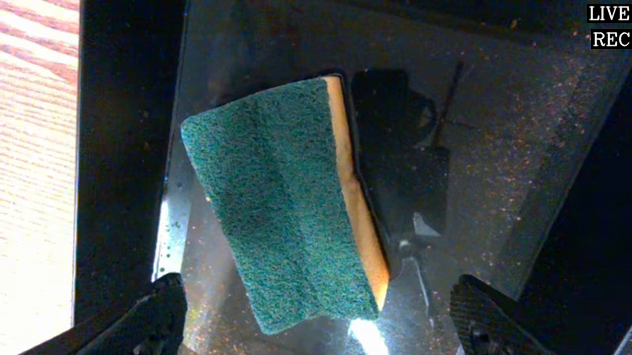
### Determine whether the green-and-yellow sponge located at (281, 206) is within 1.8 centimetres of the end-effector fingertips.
No.

